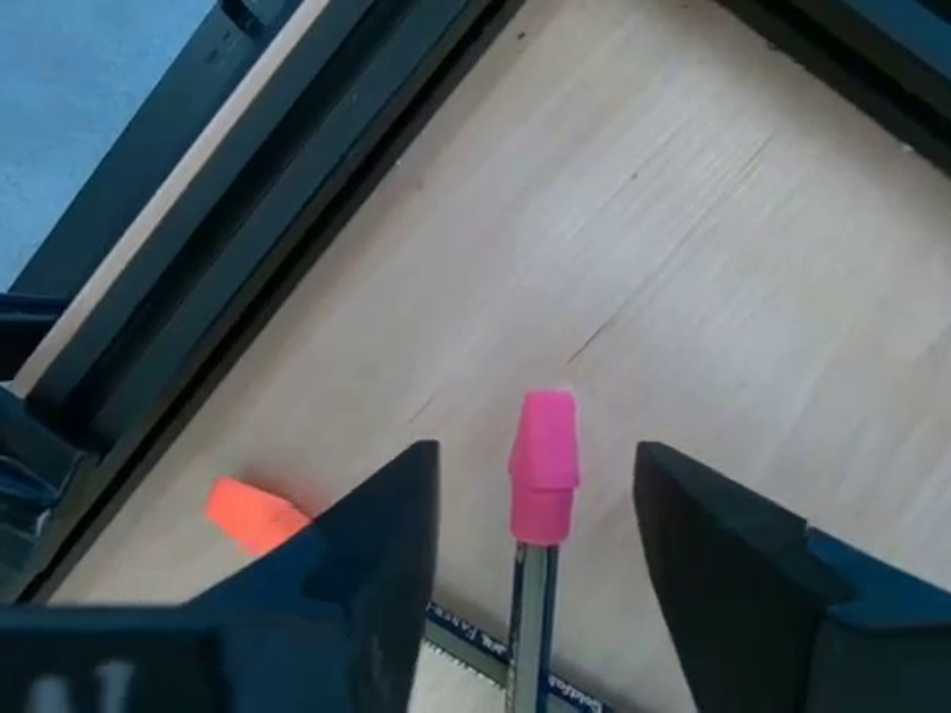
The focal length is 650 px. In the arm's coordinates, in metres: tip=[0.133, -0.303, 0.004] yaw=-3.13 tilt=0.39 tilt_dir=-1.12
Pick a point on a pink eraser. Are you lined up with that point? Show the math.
Pink eraser: pixel (543, 448)
Where the gripper would land: (548, 464)
Error right in the picture: about -0.001 m
Error up in the picture: about 0.003 m
Picture right, in the arm's axes = (cos(yaw), sin(yaw)) = (cos(-3.13), sin(-3.13)) = (-1.000, -0.012)
Picture up, in the arm's axes = (-sin(yaw), cos(yaw)) = (0.012, -1.000)
Move = error right * picture right + error up * picture up = -0.001 * (-1.000, -0.012) + 0.003 * (0.012, -1.000) = (0.001, -0.003) m
Target = tip + move = (0.133, -0.303) + (0.001, -0.003) = (0.134, -0.306) m
Length of the move = sqrt(0.001^2 + (-0.003)^2) = 0.003 m
Lined up (within 0.02 m)? 0.003 < 0.02, so yes
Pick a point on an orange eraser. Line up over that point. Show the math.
Orange eraser: pixel (258, 515)
Where the gripper would land: (548, 464)
Error right in the picture: about -0.059 m
Error up in the picture: about -0.014 m
Picture right, in the arm's axes = (cos(yaw), sin(yaw)) = (cos(-3.13), sin(-3.13)) = (-1.000, -0.012)
Picture up, in the arm's axes = (-sin(yaw), cos(yaw)) = (0.012, -1.000)
Move = error right * picture right + error up * picture up = -0.059 * (-1.000, -0.012) + (-0.014) * (0.012, -1.000) = (0.059, 0.015) m
Target = tip + move = (0.133, -0.303) + (0.059, 0.015) = (0.192, -0.288) m
Length of the move = sqrt(0.059^2 + 0.015^2) = 0.061 m
Lined up to begin with (within 0.02 m)? 0.061 >= 0.02, so no
